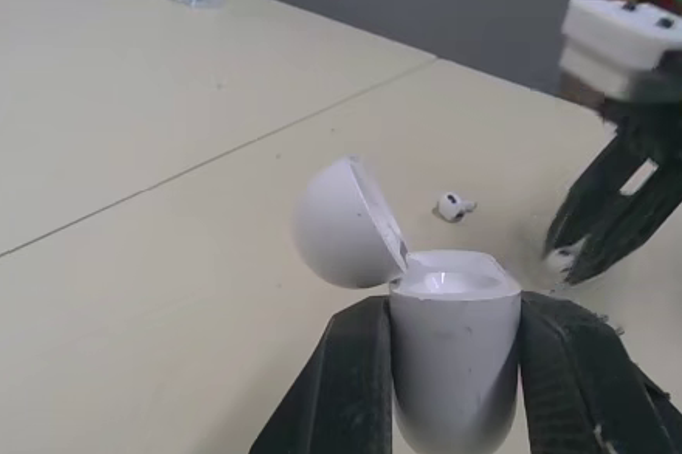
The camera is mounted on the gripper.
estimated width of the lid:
0.6 inches
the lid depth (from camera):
3.6 inches
